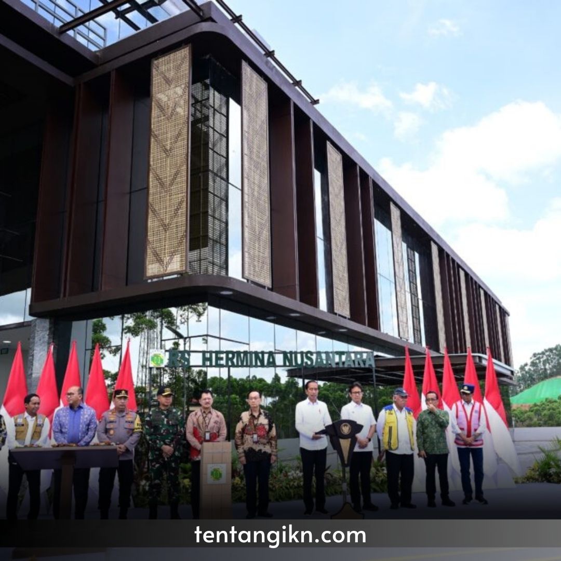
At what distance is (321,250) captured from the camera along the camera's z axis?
22.8m

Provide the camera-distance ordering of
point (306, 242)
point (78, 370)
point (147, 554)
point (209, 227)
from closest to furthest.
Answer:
point (147, 554) < point (78, 370) < point (209, 227) < point (306, 242)

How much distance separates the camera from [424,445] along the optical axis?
1022cm

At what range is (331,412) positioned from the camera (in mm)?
16438

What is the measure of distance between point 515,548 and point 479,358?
14.0m

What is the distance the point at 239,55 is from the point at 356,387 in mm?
11442

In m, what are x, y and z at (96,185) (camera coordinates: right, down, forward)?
(-5.52, -2.84, 18.17)

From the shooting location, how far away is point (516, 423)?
67.4m

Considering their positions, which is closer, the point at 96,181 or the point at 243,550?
the point at 243,550

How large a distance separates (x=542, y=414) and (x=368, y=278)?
49.8 meters

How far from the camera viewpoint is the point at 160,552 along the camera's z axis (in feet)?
24.5

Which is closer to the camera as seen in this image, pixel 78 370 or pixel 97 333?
pixel 78 370

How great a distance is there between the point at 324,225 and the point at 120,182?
8.70m

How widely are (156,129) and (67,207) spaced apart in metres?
3.92

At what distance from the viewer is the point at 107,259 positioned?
16.4m

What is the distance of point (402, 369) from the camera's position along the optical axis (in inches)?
859

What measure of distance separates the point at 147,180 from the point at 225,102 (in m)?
3.41

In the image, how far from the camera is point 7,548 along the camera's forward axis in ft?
26.8

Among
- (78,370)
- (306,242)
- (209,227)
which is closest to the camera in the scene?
(78,370)

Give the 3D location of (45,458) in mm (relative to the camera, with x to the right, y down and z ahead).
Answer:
(-3086, 2341, 7977)

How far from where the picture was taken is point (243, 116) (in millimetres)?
17203

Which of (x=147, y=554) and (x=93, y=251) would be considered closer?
(x=147, y=554)

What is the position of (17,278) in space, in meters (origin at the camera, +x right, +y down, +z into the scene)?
(-8.00, -0.07, 18.44)
